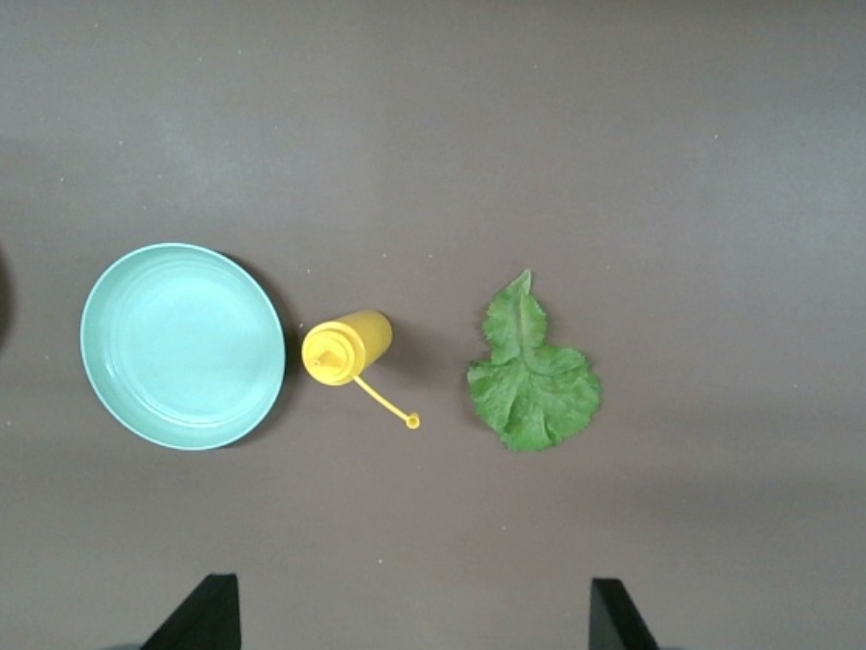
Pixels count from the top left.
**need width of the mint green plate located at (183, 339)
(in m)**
Somewhere near 0.201 m.

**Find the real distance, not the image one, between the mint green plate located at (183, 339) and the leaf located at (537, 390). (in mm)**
About 347 mm, straight-line.

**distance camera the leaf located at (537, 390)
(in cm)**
Approximately 57.0 cm.

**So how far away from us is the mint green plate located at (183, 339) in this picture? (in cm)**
That's 58.2 cm.

